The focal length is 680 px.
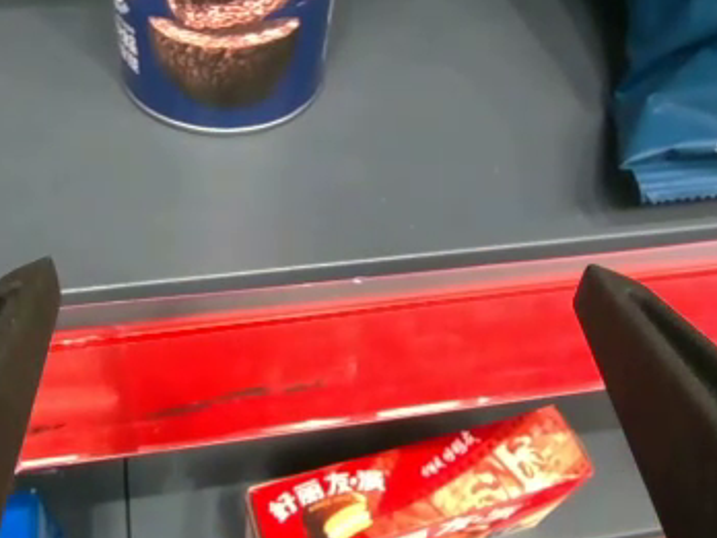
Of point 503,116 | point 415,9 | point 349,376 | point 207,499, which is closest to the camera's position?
point 349,376

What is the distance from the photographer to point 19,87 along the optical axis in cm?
21.3

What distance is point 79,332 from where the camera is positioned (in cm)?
16.2

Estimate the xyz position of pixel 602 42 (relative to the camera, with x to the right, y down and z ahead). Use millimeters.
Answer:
(90, -85, 268)

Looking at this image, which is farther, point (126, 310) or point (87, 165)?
point (87, 165)

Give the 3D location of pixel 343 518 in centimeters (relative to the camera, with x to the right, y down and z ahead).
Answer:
(-1.1, 16.6, 44.1)

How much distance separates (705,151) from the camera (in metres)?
0.198

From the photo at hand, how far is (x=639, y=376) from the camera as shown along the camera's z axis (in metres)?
0.105

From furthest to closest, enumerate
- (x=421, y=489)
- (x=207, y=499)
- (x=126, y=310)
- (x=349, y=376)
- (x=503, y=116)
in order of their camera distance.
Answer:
(x=207, y=499) > (x=421, y=489) > (x=503, y=116) > (x=349, y=376) > (x=126, y=310)

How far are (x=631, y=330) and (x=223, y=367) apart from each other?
105mm

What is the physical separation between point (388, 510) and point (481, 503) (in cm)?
6.5

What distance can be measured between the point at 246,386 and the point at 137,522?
1.339 feet

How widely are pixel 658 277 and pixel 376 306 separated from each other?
0.086 meters

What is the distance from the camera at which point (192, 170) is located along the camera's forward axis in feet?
0.662

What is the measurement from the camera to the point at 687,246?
20.8 cm

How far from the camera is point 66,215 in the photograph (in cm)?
18.4

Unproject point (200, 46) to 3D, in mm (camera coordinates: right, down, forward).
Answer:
(-46, -64, 193)

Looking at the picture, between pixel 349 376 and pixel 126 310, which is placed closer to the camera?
pixel 126 310

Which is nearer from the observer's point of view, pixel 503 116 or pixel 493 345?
pixel 493 345

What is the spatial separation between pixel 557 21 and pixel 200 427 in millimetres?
204

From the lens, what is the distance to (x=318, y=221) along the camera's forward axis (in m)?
0.197

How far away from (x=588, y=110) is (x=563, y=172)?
1.35 inches

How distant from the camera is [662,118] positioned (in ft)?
0.659
